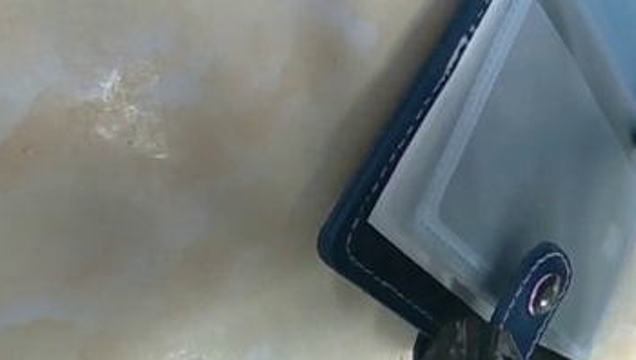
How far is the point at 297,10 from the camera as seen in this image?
4.97 inches

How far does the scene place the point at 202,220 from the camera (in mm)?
128

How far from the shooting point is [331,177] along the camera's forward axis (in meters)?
0.141

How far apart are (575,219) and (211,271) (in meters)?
0.090

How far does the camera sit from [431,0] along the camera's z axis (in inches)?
5.58

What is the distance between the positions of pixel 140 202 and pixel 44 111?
1.9cm

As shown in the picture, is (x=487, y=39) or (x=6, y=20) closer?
(x=6, y=20)

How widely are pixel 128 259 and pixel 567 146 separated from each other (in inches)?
3.80

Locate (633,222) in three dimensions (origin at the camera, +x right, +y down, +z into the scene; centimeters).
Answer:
(8.4, 1.1, 20.0)

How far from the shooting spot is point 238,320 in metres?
0.139

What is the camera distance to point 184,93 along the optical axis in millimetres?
120

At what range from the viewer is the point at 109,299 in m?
0.123

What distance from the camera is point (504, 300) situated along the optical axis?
0.528 ft

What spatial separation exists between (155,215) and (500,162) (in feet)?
0.226

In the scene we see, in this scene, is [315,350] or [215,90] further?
[315,350]

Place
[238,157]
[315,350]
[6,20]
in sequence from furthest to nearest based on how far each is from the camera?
1. [315,350]
2. [238,157]
3. [6,20]

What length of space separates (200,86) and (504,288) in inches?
3.11

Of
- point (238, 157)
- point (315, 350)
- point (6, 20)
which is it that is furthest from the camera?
point (315, 350)

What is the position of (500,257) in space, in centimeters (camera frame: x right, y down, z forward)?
(3.9, 1.6, 16.3)

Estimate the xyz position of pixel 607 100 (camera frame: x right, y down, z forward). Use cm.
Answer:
(6.6, -1.9, 17.4)

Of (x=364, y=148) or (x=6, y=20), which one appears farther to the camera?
(x=364, y=148)

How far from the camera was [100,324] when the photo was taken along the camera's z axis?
0.124m
